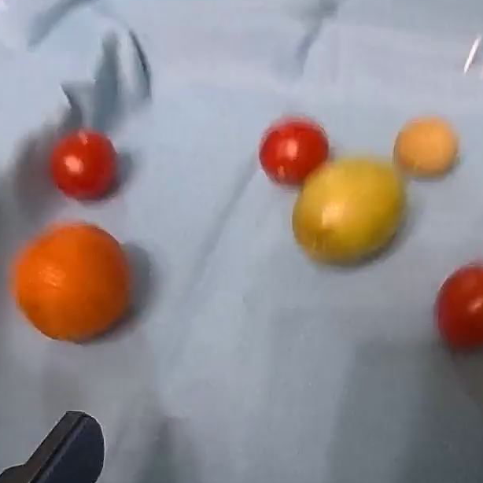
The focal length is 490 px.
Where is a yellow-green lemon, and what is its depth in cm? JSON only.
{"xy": [347, 211], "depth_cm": 15.8}
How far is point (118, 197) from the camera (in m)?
0.20
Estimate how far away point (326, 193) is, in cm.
16.1
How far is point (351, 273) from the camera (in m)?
0.17
